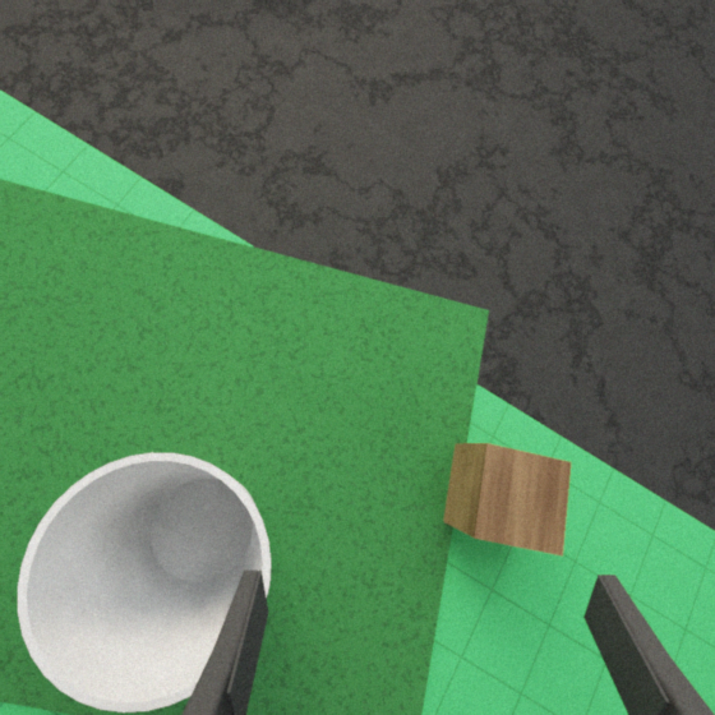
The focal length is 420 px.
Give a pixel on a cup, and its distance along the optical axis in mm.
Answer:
[137, 579], 215 mm

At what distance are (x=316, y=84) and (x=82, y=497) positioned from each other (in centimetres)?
141.7

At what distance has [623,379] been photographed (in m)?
1.216

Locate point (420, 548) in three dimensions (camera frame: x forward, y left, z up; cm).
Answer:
(26.2, -3.9, -11.8)

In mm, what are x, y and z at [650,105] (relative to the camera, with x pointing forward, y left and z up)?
(1435, -990, 852)

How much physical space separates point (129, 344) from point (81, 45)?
143.9cm

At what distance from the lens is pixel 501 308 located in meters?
1.211

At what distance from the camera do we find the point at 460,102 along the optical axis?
52.60 inches

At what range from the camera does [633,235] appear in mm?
1320

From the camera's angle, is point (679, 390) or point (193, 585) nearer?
point (193, 585)

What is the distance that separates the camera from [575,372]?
1.201 metres

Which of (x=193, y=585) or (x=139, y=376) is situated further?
(x=139, y=376)

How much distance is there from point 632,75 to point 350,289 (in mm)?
1754

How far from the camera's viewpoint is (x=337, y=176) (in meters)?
1.228

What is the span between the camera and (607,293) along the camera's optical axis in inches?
49.87

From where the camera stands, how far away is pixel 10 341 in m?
0.256

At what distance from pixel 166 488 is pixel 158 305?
114 millimetres

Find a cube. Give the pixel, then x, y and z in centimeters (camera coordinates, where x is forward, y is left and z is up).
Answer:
(508,497), at (22.6, -8.1, -7.4)

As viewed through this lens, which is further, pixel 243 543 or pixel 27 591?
pixel 243 543
